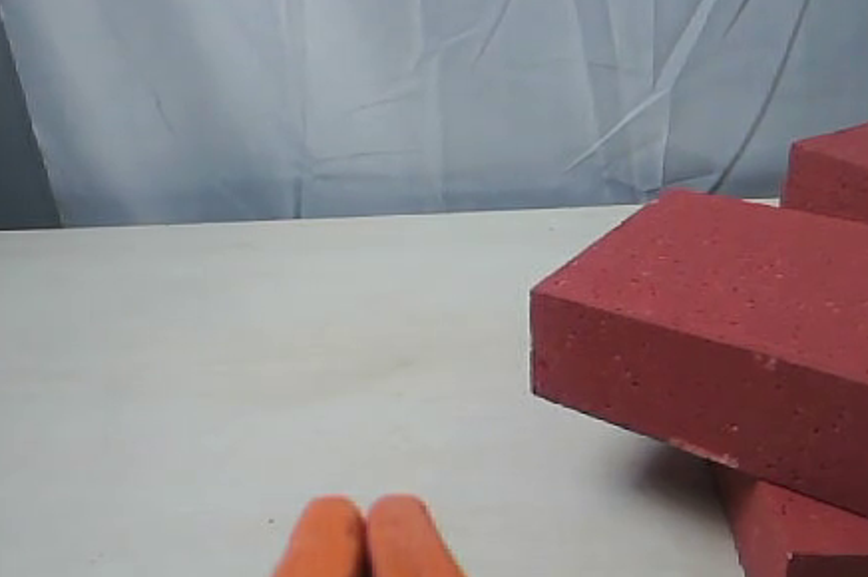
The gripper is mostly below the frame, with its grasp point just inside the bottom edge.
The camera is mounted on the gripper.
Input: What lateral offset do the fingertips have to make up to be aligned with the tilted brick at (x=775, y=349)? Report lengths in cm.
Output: 13.1 centimeters to the right
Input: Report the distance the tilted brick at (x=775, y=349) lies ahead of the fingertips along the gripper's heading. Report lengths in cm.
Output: 18.6 centimeters
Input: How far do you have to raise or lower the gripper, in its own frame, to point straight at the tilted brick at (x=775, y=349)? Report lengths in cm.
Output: 4.8 centimeters down
